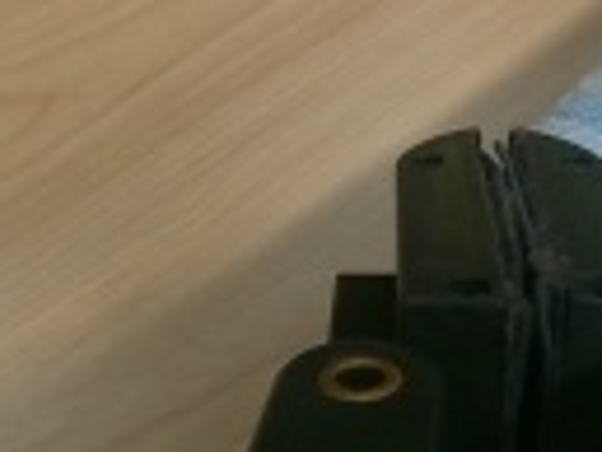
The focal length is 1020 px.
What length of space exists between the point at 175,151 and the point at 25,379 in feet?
0.16

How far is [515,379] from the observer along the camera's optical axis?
8.4 cm

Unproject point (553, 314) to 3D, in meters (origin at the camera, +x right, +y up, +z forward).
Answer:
(0.021, -0.007, 0.082)

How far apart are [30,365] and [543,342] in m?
0.11

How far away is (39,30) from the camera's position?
0.647 feet

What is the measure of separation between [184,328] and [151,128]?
39mm

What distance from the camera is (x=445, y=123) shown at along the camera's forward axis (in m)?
0.19

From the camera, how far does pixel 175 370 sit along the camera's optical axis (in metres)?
0.17

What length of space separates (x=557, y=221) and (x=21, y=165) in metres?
0.12

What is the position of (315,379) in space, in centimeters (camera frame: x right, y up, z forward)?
(0.1, -1.1, 7.5)

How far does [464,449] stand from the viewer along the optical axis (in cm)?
8.4

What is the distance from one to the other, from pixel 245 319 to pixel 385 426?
0.346 feet

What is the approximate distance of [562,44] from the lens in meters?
0.20

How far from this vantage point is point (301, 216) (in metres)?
0.18

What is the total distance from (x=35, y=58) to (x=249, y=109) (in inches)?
1.62

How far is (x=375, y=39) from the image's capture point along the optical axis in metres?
0.20

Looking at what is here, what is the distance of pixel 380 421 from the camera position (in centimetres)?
7.1

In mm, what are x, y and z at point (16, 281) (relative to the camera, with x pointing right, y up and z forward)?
(-47, -9, 175)
